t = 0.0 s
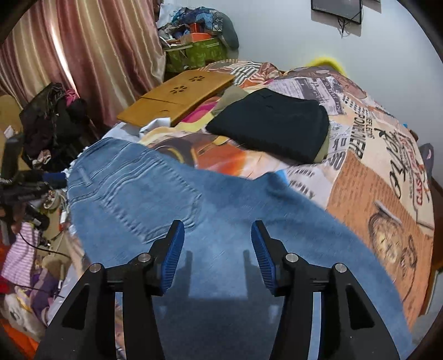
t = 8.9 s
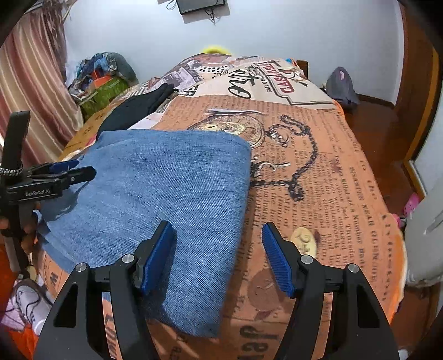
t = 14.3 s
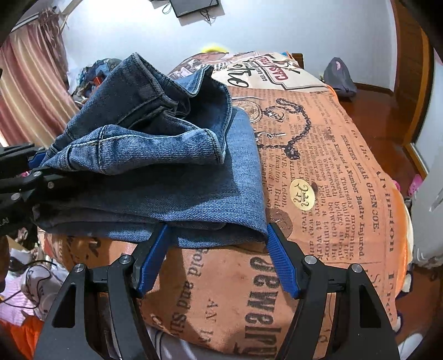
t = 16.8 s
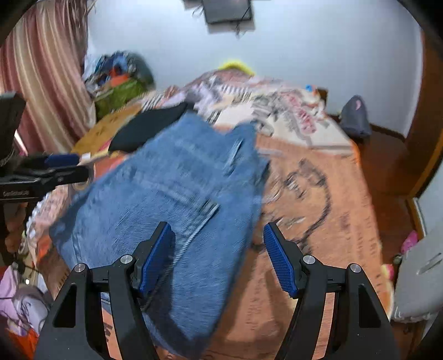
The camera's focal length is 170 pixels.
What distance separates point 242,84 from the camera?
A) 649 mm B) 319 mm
A
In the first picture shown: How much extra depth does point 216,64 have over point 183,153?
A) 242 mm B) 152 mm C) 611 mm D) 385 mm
C
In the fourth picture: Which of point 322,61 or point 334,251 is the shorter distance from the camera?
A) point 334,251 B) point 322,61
A
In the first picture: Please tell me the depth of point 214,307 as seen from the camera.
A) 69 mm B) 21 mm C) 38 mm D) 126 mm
D
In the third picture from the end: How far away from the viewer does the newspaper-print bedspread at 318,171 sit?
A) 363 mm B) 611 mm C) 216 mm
C
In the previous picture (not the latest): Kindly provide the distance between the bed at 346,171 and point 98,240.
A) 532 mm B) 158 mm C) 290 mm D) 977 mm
C
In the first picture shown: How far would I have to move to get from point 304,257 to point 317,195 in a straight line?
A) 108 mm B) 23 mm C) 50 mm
A
